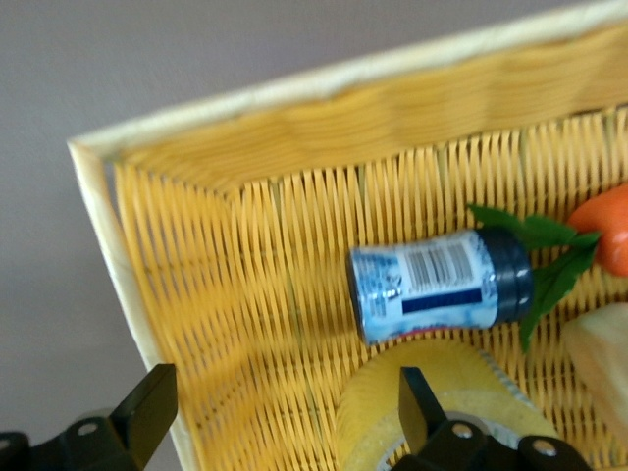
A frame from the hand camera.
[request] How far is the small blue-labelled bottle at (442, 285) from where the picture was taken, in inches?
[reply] 6.4 in
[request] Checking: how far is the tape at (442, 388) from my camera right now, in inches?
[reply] 6.9 in
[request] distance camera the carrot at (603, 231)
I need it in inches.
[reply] 6.8 in
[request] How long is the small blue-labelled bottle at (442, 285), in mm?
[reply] 77 mm
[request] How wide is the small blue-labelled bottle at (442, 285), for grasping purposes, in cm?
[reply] 4.1 cm
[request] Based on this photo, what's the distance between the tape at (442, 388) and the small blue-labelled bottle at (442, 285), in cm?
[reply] 5.1 cm
